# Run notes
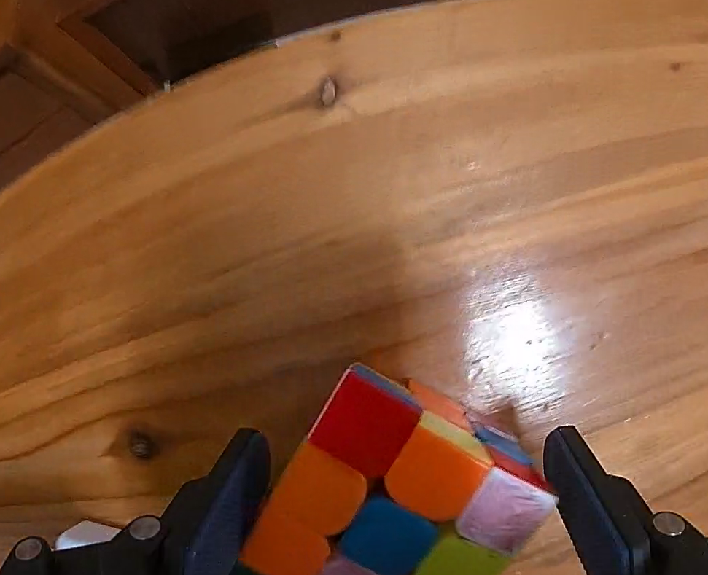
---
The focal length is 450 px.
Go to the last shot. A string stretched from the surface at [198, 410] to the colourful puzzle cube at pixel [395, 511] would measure 0.089 m.
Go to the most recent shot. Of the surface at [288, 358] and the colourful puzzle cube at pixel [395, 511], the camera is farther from the surface at [288, 358].
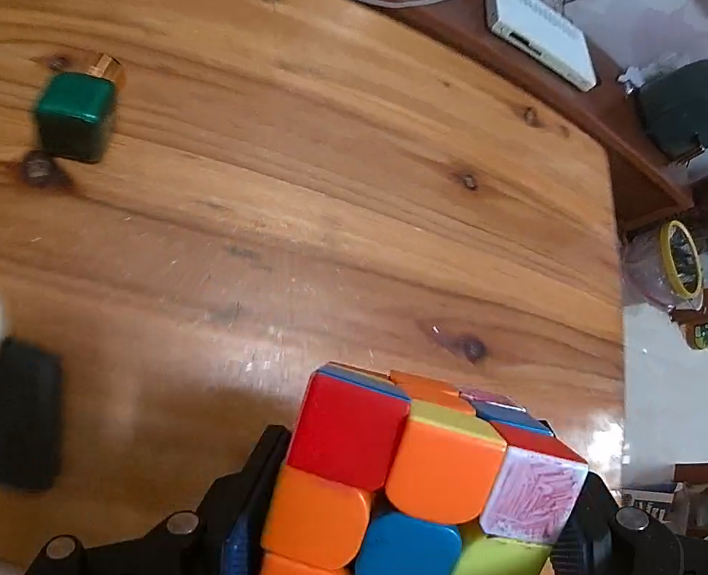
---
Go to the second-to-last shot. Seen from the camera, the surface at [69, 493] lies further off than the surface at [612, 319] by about 0.020 m.
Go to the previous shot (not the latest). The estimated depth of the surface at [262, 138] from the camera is 0.150 m.
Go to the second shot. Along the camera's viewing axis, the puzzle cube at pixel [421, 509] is 0.071 m out.
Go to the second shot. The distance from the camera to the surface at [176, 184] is 0.202 m.
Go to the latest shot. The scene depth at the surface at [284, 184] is 0.226 m.
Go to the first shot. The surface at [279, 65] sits 0.152 m from the camera.
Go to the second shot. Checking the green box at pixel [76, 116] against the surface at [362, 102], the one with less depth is the green box at pixel [76, 116].
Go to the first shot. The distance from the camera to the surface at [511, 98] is 0.141 m.
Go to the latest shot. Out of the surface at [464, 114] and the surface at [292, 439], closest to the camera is the surface at [292, 439].
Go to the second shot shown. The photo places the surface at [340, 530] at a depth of 0.072 m.
